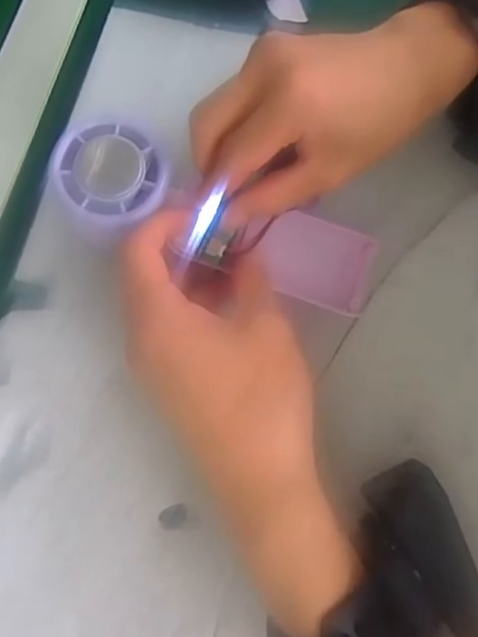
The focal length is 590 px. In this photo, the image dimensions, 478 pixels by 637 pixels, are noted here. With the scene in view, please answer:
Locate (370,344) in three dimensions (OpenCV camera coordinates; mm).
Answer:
(66, 11, 306)

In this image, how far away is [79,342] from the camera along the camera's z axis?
1.007ft

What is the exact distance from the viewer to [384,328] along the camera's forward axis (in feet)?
1.008

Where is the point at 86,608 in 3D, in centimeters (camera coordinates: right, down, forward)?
(-6.9, 12.7, 28.9)

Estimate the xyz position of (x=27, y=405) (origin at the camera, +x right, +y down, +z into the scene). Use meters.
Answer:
(-0.105, 0.041, 0.302)

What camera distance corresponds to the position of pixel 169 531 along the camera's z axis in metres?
0.296

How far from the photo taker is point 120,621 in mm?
289

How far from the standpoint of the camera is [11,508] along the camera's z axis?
29.4cm

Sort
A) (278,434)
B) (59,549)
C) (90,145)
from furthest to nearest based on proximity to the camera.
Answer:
(59,549) → (90,145) → (278,434)

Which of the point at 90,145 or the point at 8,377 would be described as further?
the point at 8,377

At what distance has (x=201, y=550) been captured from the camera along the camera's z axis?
295 millimetres

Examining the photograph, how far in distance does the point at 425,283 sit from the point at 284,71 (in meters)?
0.138

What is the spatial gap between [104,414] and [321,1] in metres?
0.307

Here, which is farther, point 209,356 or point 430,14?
point 430,14

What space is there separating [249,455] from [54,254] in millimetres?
155

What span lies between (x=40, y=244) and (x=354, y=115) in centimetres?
17.8

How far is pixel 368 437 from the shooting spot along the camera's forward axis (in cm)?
29.7

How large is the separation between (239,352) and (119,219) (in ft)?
0.278

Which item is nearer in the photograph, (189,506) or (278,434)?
(278,434)

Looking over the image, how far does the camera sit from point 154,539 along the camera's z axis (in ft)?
0.968

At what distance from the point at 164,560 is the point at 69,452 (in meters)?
0.067

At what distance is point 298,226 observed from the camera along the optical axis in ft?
0.983

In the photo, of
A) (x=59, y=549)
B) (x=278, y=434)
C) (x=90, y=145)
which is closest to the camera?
(x=278, y=434)
